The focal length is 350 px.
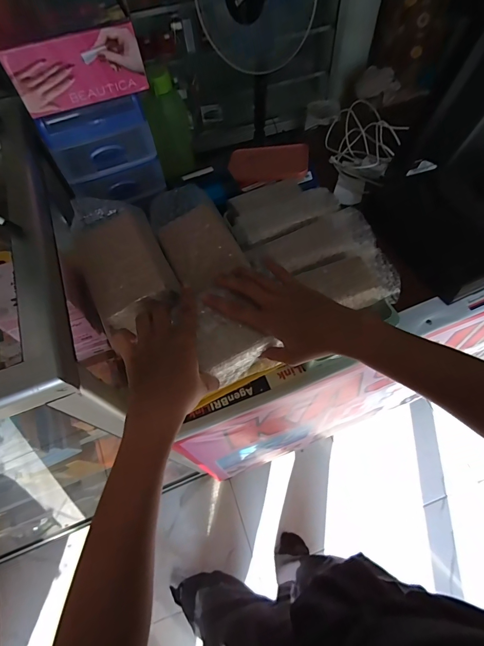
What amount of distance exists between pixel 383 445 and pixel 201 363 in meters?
1.048

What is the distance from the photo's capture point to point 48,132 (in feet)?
1.373

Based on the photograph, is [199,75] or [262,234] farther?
[199,75]

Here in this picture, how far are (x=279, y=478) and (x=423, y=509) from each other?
46.1 centimetres

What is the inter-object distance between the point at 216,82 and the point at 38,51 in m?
1.543

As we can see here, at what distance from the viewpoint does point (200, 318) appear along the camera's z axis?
1.251 feet

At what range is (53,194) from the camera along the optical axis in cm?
53.0

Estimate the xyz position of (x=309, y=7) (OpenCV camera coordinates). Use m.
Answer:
(0.198, -0.921, 1.014)

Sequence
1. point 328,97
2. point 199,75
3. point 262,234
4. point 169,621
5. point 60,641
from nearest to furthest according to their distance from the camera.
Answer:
point 60,641 → point 262,234 → point 169,621 → point 199,75 → point 328,97

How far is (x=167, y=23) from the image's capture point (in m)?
1.373

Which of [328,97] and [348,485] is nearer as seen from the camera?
[348,485]

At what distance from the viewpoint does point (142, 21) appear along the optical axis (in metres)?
1.388

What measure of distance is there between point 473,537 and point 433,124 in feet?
3.840

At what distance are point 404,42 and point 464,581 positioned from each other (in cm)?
235.9

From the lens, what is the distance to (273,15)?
104.7 centimetres

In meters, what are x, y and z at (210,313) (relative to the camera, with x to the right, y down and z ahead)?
(-0.034, -0.011, 0.384)

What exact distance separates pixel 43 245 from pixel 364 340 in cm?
33.1

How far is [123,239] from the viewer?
422 mm

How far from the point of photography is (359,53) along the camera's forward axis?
1804 mm

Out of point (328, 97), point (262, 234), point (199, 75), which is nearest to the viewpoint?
point (262, 234)

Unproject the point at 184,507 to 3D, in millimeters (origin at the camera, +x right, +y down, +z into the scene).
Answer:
(-189, 609, 1147)

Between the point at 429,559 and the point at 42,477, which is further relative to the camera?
the point at 42,477

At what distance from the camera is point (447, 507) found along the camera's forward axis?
1092 mm
